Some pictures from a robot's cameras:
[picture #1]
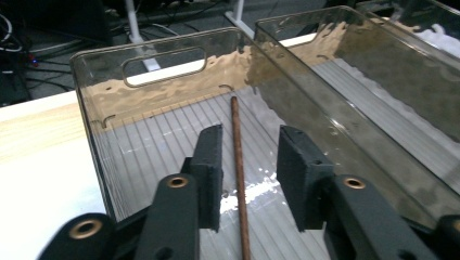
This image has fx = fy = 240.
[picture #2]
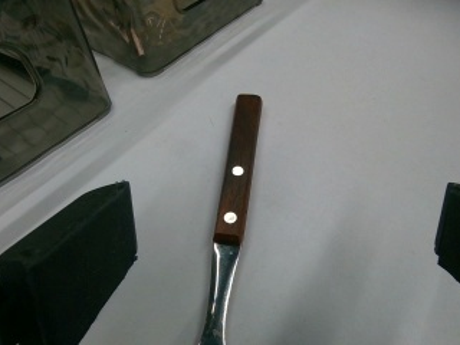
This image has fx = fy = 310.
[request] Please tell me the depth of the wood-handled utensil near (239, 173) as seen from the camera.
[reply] 16.0 cm
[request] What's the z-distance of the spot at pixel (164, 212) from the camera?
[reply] 15.8 cm
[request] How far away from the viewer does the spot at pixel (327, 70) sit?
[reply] 22.8 cm
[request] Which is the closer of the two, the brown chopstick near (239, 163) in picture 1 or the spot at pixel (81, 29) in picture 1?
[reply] the brown chopstick near (239, 163) in picture 1
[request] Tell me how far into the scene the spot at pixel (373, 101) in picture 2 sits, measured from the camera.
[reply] 20.7 cm
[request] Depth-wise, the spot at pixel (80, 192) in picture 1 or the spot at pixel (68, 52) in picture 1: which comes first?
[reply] the spot at pixel (80, 192) in picture 1
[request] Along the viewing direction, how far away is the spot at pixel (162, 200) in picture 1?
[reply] 6.2 cm
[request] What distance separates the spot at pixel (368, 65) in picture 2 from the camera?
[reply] 23.1 cm
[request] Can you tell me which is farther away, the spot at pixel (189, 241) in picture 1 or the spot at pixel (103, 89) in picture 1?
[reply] the spot at pixel (103, 89) in picture 1
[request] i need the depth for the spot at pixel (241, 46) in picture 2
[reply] 24.4 cm
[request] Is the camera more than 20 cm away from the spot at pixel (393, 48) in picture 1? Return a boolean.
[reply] true
